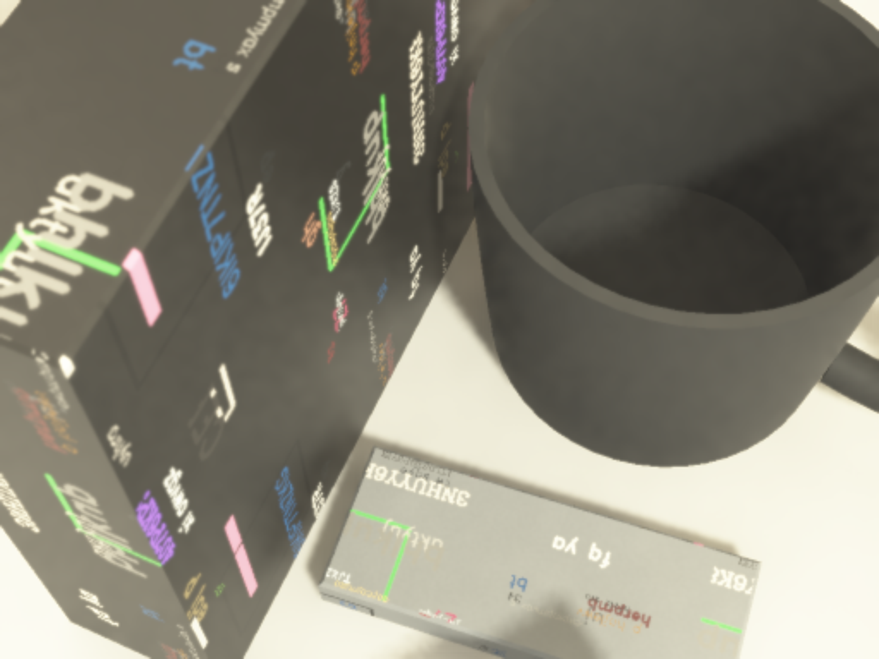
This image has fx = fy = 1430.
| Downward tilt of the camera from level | 60° |
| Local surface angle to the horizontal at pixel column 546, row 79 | 86° |
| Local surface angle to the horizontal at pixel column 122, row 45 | 0° |
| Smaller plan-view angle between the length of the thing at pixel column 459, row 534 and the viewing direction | 71° |
